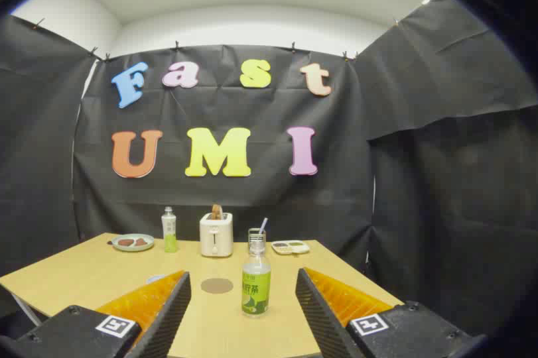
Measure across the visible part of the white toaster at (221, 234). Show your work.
Real size: about 12.7 cm
Opposite edges: (200, 234), (233, 234)
Apparent size = 233 - 200 = 33 px
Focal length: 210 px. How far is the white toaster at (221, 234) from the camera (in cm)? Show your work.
Depth = focal length * real size / apparent size = 210 * 12.7 / 33 = 80.8 cm
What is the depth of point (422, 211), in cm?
74.9
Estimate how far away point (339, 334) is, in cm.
6.2
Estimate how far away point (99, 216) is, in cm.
104.3
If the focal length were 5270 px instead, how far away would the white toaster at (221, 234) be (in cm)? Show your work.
Depth = focal length * real size / apparent size = 5270 * 12.7 / 33 = 2028.2 cm
